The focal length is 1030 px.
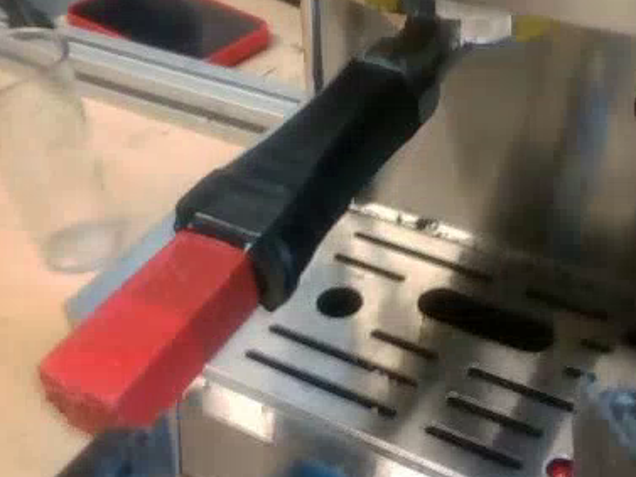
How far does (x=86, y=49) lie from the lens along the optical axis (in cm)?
67.6

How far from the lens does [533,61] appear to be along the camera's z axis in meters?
0.371

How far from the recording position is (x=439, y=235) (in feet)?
1.444

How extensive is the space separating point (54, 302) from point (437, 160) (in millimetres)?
214

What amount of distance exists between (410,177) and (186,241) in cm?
21.9

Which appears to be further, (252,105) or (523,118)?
(252,105)

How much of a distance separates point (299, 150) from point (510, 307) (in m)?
0.176

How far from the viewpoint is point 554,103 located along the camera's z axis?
37.7 cm

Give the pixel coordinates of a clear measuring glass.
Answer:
(43, 149)

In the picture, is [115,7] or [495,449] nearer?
[495,449]

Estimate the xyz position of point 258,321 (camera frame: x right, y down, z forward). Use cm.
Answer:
(-2.4, 3.3, 41.1)

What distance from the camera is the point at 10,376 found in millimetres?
478

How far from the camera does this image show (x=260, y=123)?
1.950ft

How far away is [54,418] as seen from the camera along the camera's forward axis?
1.493ft

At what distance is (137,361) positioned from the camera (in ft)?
0.671

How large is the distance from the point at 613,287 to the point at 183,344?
240mm

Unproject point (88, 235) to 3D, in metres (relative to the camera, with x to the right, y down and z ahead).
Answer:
(-0.117, -0.002, 0.532)

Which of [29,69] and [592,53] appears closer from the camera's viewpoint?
[592,53]

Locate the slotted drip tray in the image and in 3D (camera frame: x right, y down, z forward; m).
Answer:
(388, 410), at (0.026, 0.062, 0.368)
